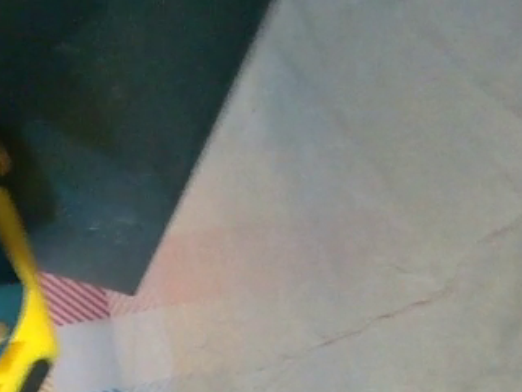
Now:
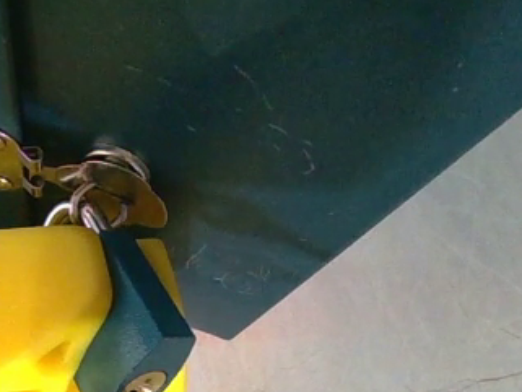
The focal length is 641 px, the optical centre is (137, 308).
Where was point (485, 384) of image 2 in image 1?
[380, 322]
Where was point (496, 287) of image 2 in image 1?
[382, 222]
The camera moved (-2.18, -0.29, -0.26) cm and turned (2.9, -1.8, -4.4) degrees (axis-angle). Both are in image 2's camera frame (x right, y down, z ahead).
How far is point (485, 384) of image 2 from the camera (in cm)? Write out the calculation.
Match in image 1: (380, 322)
Lens distortion: small
Corrected for the turn = (380, 322) rotated by (-2.9, 1.8, 4.4) degrees = (401, 375)
Parallax in x = 401 - 485 = -84 px
Pixels from centre = 401 - 137 = 264 px
Depth = (focal length · move right - pixels from centre · move ahead) / parallax = (641 · (-2.18) - 264 · (-0.26)) / (-84) = (-1397.38 - (-68.64)) / (-84) = -1328.74 / (-84) = 15.8 cm
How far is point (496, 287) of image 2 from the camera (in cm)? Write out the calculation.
Match in image 1: (382, 222)
Lens distortion: small
Corrected for the turn = (382, 222) rotated by (-2.9, 1.8, 4.4) degrees = (409, 274)
Parallax in x = 409 - 496 = -87 px
Pixels from centre = 409 - 137 = 272 px
Depth = (focal length · move right - pixels from centre · move ahead) / parallax = (641 · (-2.18) - 272 · (-0.26)) / (-87) = (-1397.38 - (-70.72)) / (-87) = -1326.66 / (-87) = 15.2 cm
